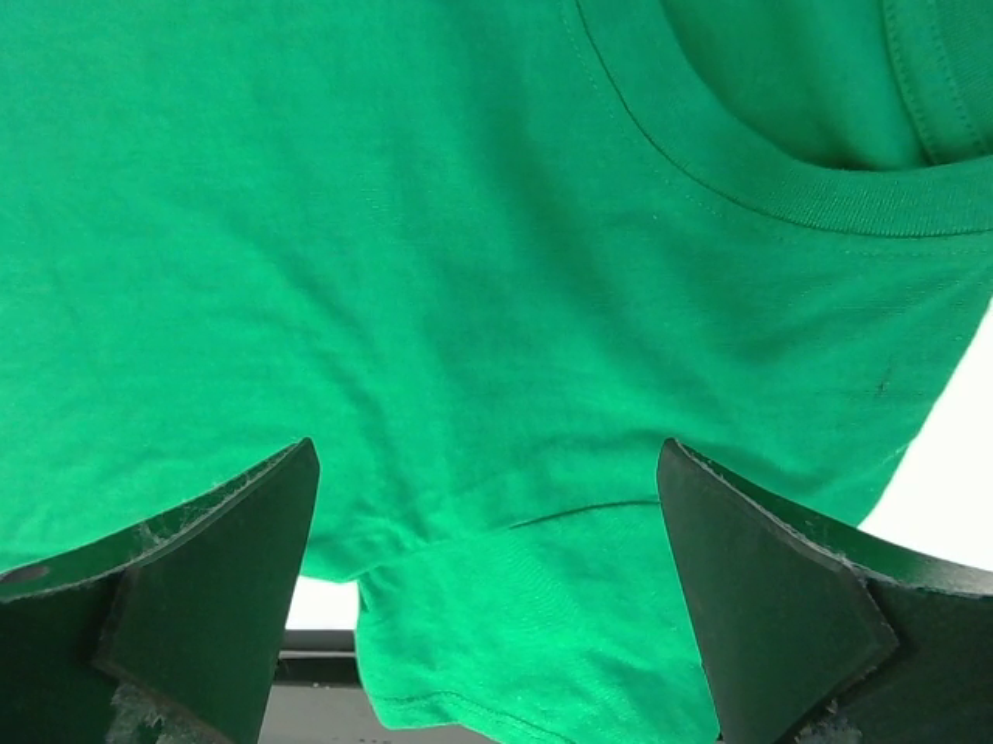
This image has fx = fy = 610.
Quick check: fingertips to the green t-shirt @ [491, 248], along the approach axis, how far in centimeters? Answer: 6 centimetres
